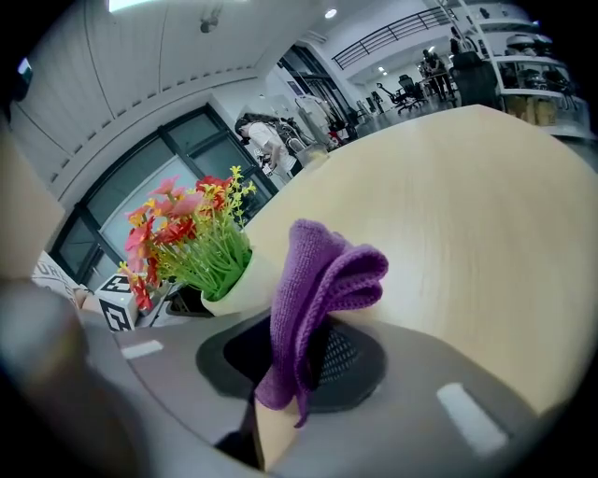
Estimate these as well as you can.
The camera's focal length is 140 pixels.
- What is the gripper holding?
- The gripper is holding a folded purple cloth.
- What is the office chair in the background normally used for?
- It is normally used for sitting on, often while working at a desk.
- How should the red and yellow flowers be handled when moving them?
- Lift gently from the base, keeping upright.
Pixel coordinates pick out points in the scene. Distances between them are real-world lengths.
- Calculate the distance from the spot at [284, 329] to the spot at [242, 332].
- around 0.025m
- How far off is the purple cloth near [320, 278] from the spot at [292, 351]?
- around 0.053m
